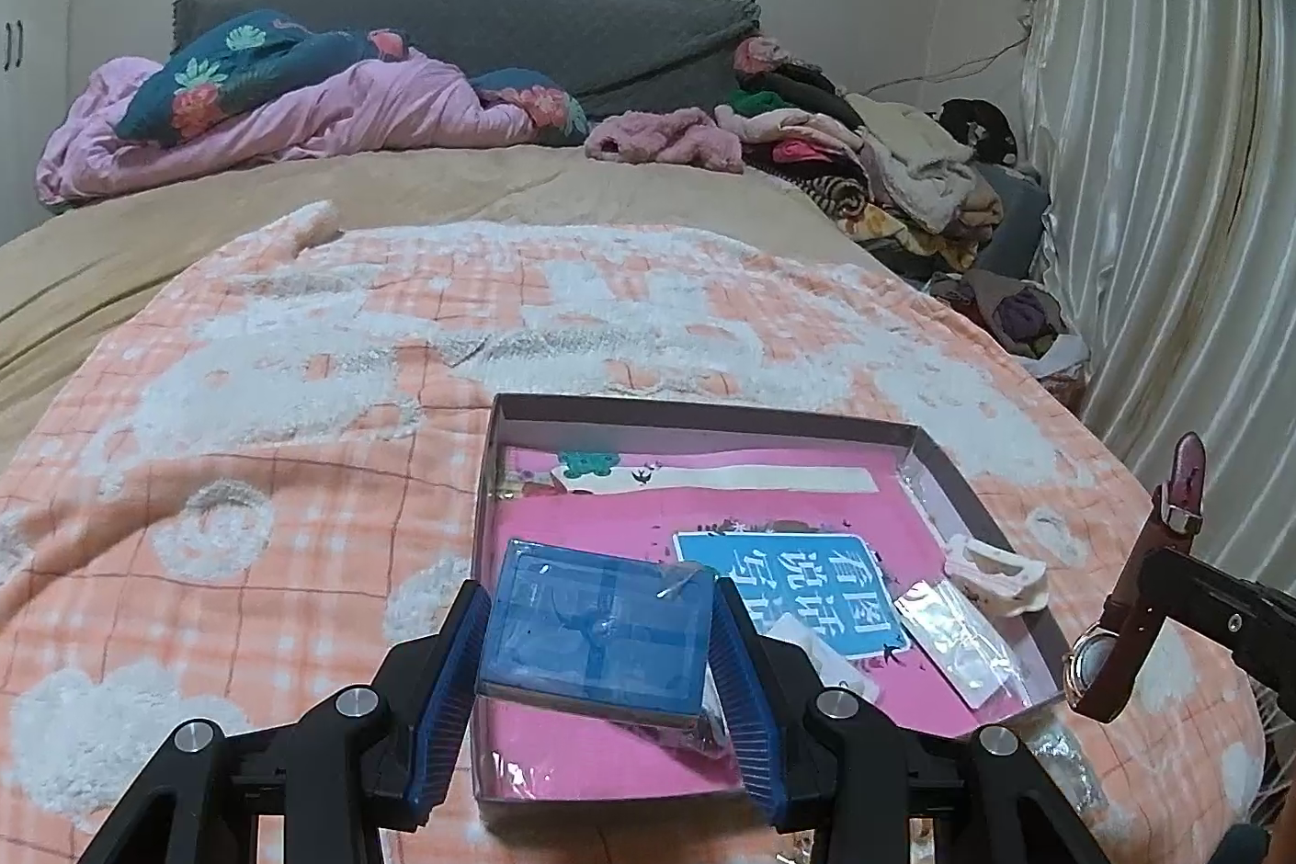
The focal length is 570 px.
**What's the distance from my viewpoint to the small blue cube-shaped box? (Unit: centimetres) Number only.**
10

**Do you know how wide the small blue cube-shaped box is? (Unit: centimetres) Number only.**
4

